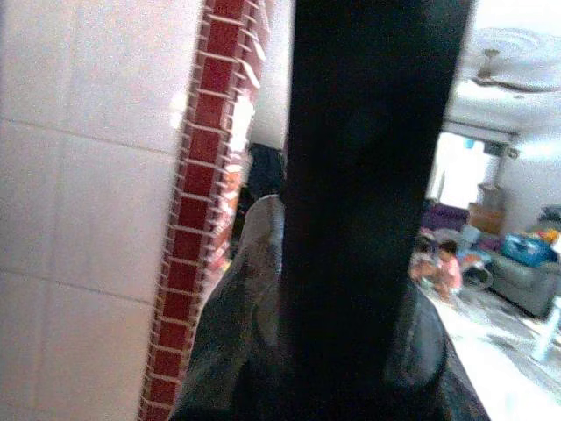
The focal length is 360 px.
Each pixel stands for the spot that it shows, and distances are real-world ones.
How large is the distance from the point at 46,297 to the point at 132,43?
1.390ft

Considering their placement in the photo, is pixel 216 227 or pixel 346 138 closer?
pixel 346 138

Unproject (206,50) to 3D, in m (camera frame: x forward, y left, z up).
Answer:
(0.492, 0.108, 0.222)

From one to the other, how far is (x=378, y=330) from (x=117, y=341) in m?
0.63

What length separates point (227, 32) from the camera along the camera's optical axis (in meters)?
0.48

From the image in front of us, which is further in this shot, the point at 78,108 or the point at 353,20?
the point at 78,108

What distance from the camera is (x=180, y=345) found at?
1.869 feet

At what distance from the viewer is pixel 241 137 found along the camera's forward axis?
563mm

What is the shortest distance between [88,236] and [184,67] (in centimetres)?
29.8

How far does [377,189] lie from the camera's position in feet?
0.17

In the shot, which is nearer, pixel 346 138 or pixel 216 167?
pixel 346 138

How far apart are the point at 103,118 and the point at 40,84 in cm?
10.3

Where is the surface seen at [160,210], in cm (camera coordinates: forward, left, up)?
(53.8, 18.7, -0.1)

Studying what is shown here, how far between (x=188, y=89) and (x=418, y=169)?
507 millimetres

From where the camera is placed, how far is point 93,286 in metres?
0.57

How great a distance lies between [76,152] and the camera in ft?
1.75

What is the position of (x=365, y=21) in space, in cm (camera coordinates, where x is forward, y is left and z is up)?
(4.6, -1.1, 2.5)

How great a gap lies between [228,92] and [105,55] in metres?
0.18

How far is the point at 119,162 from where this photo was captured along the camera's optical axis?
1.742 feet

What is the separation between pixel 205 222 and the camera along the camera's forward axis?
53.9cm

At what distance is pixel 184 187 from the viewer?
52.9cm
